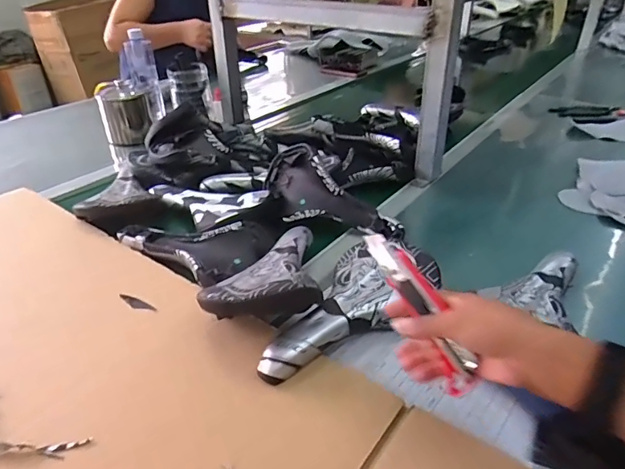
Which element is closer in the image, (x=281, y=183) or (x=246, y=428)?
(x=246, y=428)

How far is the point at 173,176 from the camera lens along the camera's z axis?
896mm

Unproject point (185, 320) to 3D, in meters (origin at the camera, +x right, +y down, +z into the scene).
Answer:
(-0.153, 0.104, 0.547)

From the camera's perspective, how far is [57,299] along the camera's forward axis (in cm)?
58.0

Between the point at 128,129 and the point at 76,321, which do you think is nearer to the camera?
the point at 76,321

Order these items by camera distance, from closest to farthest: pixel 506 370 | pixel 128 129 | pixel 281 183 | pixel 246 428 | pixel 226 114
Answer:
pixel 506 370 < pixel 246 428 < pixel 281 183 < pixel 128 129 < pixel 226 114

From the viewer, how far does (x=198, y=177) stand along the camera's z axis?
87.1 cm

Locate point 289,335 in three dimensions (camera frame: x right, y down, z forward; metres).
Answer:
(-0.025, 0.108, 0.490)

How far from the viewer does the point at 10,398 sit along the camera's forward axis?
1.501 ft

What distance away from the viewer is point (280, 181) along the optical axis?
0.80m

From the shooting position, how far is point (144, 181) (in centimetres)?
86.6

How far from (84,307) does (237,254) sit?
8.17 inches

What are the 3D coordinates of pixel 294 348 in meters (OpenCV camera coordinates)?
(-0.019, 0.118, 0.475)

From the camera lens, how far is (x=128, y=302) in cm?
58.5

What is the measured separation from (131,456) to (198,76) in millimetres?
959

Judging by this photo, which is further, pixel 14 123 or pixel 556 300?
pixel 14 123

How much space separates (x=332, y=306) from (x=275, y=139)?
22.26 inches

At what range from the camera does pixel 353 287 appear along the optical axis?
0.56 metres

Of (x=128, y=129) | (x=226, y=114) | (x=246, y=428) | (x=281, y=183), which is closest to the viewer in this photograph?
(x=246, y=428)

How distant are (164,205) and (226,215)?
16.8 cm

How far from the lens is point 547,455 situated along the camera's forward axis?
0.34 meters

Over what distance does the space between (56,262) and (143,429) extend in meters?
0.33

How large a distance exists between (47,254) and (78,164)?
47.0 cm
